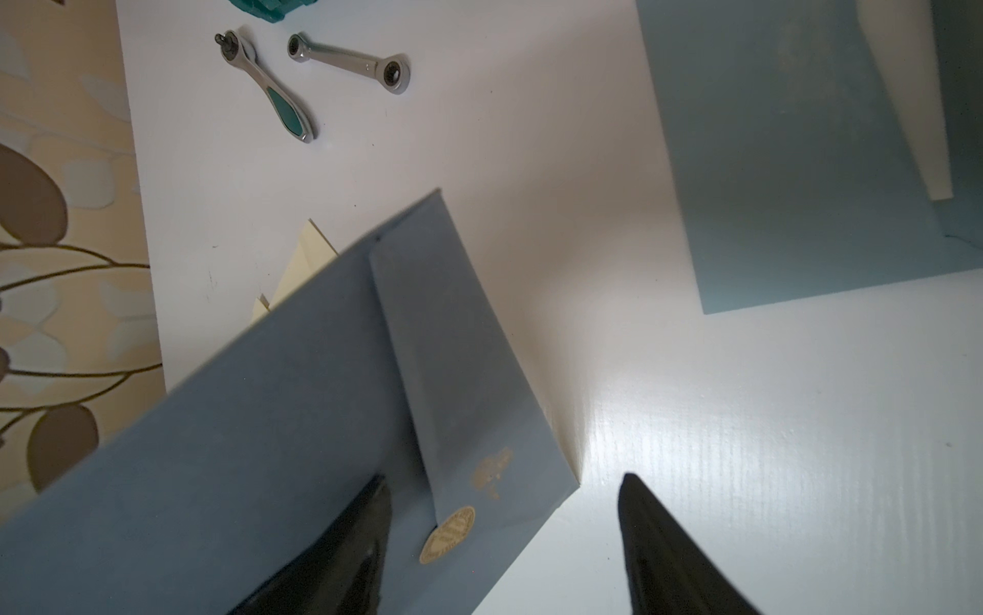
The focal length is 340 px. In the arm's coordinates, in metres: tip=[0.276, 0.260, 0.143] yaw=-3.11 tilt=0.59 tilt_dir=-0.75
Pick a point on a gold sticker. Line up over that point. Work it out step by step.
Gold sticker: at (455, 530)
Going straight down, the gripper lands at: (593, 376)
Error right in the picture ≈ -0.028 m
Error up in the picture ≈ -0.031 m
Picture right, in the arm's axes = (cos(yaw), sin(yaw)) = (cos(-3.11), sin(-3.11)) = (-1.000, -0.032)
Picture up, in the arm's axes = (-sin(yaw), cos(yaw)) = (0.032, -1.000)
Move = error right × picture right + error up × picture up = -0.028 × (-1.000, -0.032) + (-0.031) × (0.032, -1.000) = (0.027, 0.032) m
Target = tip + move = (0.276, 0.260) + (0.027, 0.032) = (0.303, 0.292) m
Distance to move = √(0.027² + 0.032²) = 0.042 m
Lined up before moving (within 0.02 m)? 0.042 ≥ 0.02, so no
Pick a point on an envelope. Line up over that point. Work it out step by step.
Envelope: at (179, 481)
Going straight down, the gripper lands at: (593, 376)
Error right in the picture ≈ -0.040 m
Error up in the picture ≈ 0.021 m (as if seen from straight overhead; perspective puts the point's pixel below the landing spot)
Picture right, in the arm's axes = (cos(yaw), sin(yaw)) = (cos(-3.11), sin(-3.11)) = (-1.000, -0.032)
Picture up, in the arm's axes = (-sin(yaw), cos(yaw)) = (0.032, -1.000)
Move = error right × picture right + error up × picture up = -0.040 × (-1.000, -0.032) + 0.021 × (0.032, -1.000) = (0.041, -0.020) m
Target = tip + move = (0.276, 0.260) + (0.041, -0.020) = (0.317, 0.240) m
Distance to move = √(0.041² + (-0.020)²) = 0.046 m
Lined up before moving (within 0.02 m)? 0.046 ≥ 0.02, so no
